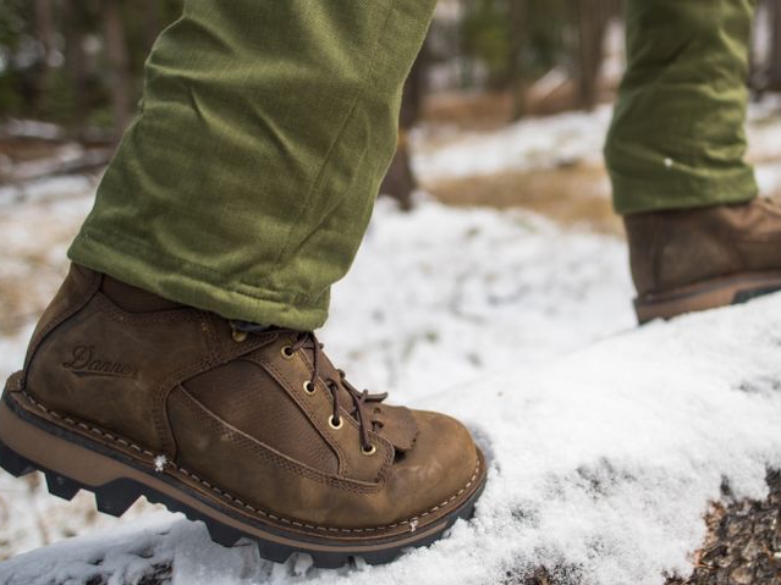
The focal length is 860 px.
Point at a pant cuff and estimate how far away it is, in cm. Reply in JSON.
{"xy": [194, 285], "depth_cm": 50.7}
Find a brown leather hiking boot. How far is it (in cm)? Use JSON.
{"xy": [225, 429], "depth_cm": 54.8}
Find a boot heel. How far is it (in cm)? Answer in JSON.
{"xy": [50, 457], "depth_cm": 53.2}
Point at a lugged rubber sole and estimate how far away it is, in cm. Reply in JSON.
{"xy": [139, 483], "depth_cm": 54.4}
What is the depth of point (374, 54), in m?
0.525
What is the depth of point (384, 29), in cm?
52.6
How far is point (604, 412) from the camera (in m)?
0.687
